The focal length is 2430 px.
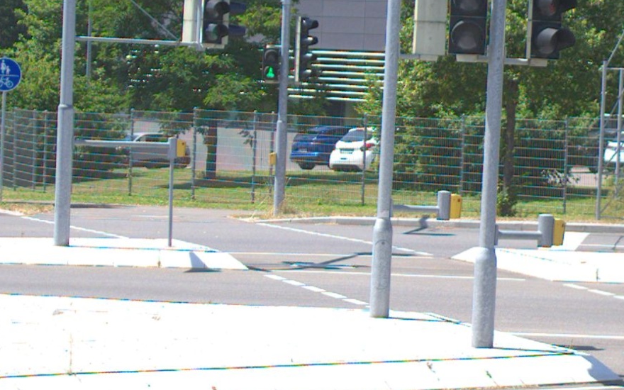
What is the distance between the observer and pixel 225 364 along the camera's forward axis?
15.4 meters

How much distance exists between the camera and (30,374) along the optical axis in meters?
14.0

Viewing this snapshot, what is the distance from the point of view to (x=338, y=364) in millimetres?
15789

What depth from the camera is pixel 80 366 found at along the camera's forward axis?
14693 millimetres

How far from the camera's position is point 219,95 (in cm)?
6245

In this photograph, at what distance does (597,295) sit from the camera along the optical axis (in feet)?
82.4

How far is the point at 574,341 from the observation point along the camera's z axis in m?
20.3
